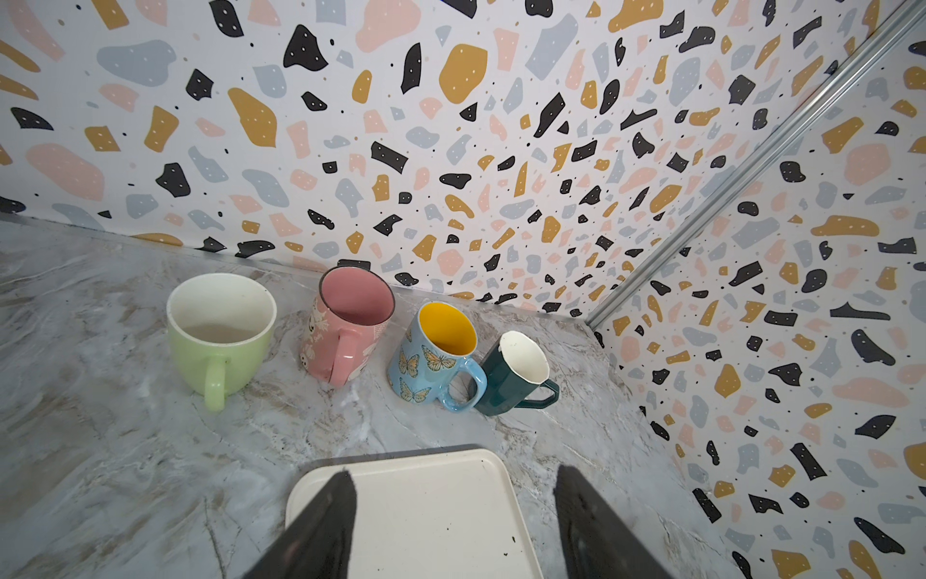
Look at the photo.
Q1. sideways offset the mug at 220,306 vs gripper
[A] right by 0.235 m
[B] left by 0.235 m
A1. B

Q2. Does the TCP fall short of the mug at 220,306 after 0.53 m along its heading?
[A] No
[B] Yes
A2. A

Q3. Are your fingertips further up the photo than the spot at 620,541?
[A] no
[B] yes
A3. B

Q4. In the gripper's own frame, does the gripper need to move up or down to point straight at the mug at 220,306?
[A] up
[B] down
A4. B

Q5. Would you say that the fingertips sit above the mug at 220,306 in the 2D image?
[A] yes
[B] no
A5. B

